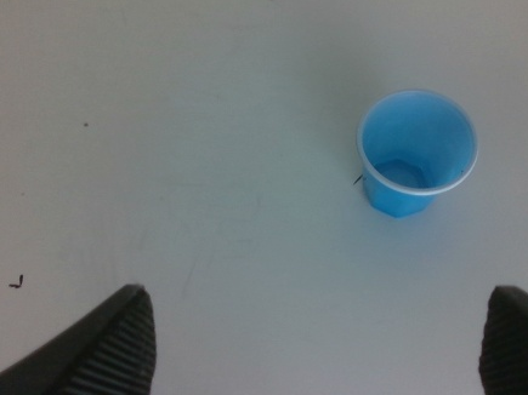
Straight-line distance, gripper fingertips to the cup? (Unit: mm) 280
